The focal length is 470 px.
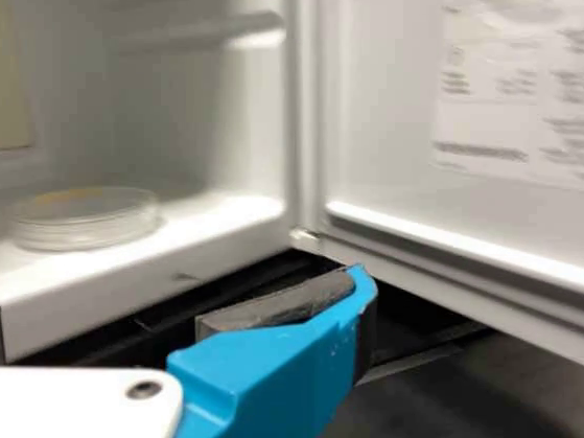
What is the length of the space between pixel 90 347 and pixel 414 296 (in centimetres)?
23.6

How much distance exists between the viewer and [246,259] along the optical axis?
363 millimetres

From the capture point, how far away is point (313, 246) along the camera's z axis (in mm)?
382

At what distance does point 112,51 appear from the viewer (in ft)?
1.743

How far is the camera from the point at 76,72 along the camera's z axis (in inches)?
20.49

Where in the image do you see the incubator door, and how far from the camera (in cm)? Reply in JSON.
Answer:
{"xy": [386, 129], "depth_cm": 29.9}

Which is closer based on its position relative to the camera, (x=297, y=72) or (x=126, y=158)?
(x=297, y=72)

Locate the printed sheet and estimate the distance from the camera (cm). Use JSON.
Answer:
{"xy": [538, 82], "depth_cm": 21.4}

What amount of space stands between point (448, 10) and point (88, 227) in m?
0.252

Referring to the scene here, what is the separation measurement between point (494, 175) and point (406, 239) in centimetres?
7.0

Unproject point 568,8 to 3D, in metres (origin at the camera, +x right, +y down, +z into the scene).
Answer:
(0.117, -0.089, 0.197)

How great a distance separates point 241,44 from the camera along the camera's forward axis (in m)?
0.381

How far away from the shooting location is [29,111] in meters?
0.498

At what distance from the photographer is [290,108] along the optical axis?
0.359 m

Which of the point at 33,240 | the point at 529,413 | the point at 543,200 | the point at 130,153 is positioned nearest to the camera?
the point at 543,200

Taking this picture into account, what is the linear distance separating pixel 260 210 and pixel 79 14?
1.044ft

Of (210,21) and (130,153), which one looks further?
(130,153)

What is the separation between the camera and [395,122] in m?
0.291

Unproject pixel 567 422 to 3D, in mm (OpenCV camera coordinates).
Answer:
(151, 111, 255)
